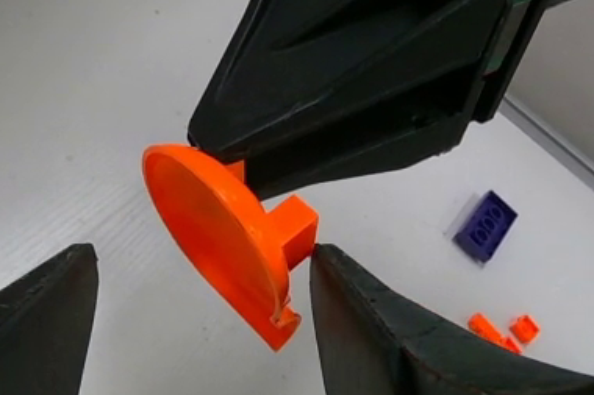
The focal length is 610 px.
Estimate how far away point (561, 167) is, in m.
0.586
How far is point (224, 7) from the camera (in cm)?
53.0
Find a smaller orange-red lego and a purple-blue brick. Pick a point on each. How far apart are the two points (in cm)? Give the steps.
Smaller orange-red lego: at (526, 330), depth ≈ 46.2 cm
Purple-blue brick: at (488, 227), depth ≈ 49.9 cm
Offset in the image plane ≈ 7.7 cm
Depth offset = 49.9 − 46.2 = 3.7 cm
Total distance = √(offset in the image plane² + depth offset²) = √(7.7² + 3.7²) = 8.5 cm
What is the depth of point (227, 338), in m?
0.384
